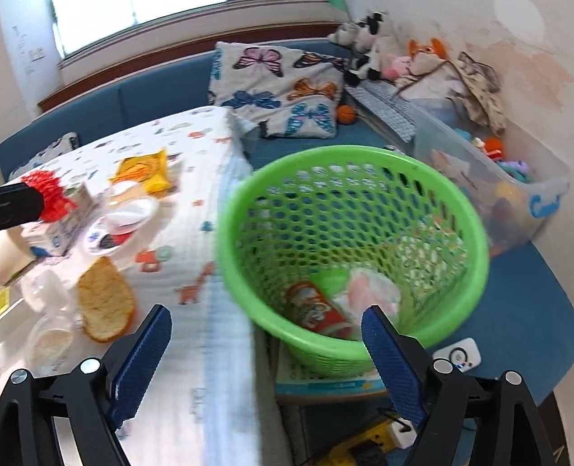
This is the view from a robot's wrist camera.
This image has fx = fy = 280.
depth check: the butterfly cushion at (282, 88) vs the surface at (483, 176), which is farther
1. the butterfly cushion at (282, 88) 2. the surface at (483, 176)
Answer:
1.
Could you tell me how far apart the butterfly cushion at (282, 88) and the red snack cup at (316, 309) really are?
1. 45 centimeters 2. 99 centimeters 3. 468 centimeters 4. 215 centimeters
Answer:
2.
closest to cam between the surface at (313, 372) and the surface at (473, 76)?
1. the surface at (473, 76) 2. the surface at (313, 372)
Answer:
2.
